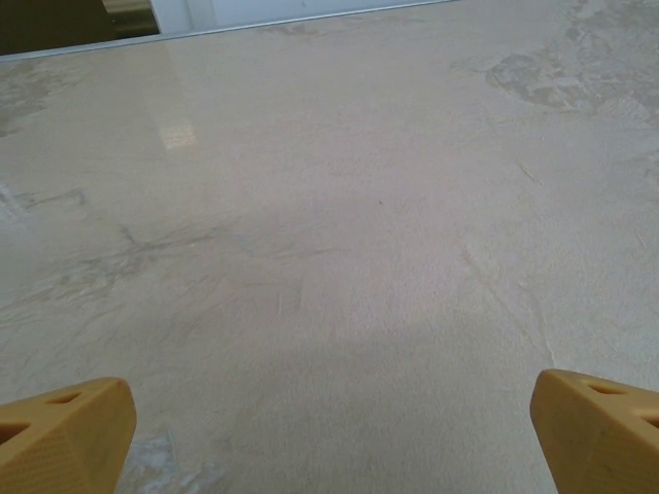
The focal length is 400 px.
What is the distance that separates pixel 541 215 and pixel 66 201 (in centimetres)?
26.6

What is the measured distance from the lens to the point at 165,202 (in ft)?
0.75

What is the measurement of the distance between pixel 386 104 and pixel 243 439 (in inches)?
8.96

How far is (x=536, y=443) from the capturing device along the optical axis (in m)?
0.14

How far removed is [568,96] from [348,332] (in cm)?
23.8

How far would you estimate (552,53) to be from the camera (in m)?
0.32

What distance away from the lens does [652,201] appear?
0.695ft

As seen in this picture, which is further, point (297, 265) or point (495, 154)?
point (495, 154)

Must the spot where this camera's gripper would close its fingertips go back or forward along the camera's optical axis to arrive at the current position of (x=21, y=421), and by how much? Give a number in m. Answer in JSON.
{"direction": "back", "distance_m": 0.023}

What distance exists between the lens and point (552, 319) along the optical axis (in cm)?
17.2

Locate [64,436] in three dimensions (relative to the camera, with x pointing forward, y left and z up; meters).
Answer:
(0.071, 0.047, -0.035)

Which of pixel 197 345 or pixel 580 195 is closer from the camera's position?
pixel 197 345

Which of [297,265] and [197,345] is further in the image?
[297,265]

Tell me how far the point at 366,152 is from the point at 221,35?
0.700 ft

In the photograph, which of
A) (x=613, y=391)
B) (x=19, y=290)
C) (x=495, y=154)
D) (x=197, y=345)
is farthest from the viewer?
(x=495, y=154)

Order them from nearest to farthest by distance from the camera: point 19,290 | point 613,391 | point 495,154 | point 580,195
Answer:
point 613,391
point 19,290
point 580,195
point 495,154

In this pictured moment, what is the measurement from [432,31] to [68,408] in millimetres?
378

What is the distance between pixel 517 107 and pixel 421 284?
16.5cm

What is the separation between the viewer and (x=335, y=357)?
0.17 metres

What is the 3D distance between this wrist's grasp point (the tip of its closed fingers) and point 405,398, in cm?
7.1

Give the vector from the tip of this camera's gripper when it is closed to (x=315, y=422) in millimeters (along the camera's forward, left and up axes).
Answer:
(56, 4, -32)

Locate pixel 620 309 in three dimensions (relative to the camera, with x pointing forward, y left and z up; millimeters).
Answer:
(173, -129, -28)

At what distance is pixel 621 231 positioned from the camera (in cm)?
20.0

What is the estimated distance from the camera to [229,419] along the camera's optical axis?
15.1 centimetres

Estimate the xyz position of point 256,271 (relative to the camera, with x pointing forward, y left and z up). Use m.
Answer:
(0.194, 0.033, -0.013)

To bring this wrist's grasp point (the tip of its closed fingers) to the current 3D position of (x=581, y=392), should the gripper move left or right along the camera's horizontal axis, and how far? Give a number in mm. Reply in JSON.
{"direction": "right", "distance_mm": 49}

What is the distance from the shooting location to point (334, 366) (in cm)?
16.3
